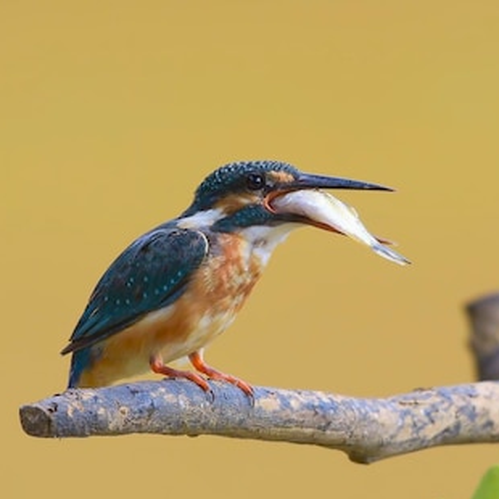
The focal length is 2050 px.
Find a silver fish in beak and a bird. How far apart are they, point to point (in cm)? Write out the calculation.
Silver fish in beak: pixel (330, 218), depth ≈ 62.2 cm
Bird: pixel (203, 274), depth ≈ 63.7 cm
Gap across the image ≈ 4.3 cm
Depth gap = 63.7 - 62.2 = 1.5 cm
Total distance = √(gap across the image² + depth gap²) = √(4.3² + 1.5²) = 4.6 cm
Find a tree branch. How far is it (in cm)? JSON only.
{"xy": [472, 425], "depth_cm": 73.6}
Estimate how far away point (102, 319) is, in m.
0.642
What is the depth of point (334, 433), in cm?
67.6
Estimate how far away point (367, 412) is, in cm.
69.0
